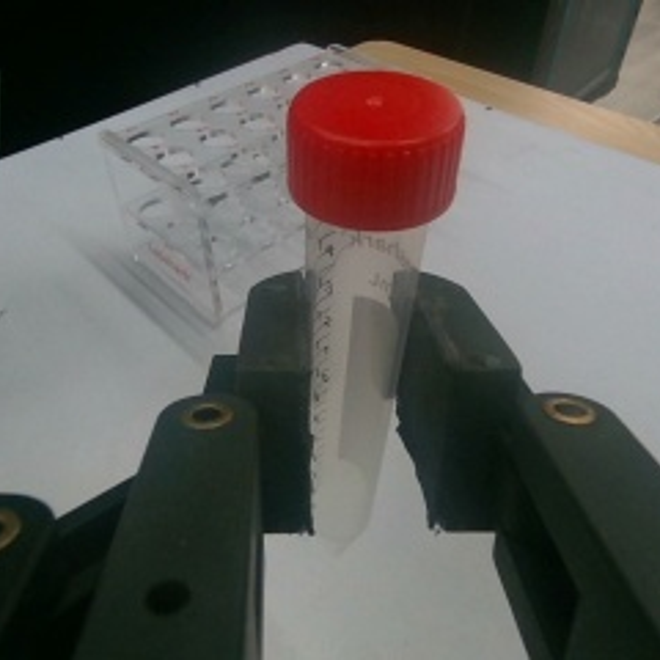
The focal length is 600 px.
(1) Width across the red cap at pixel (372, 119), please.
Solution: 1.9 centimeters.
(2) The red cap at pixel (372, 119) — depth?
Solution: 6.4 centimeters.
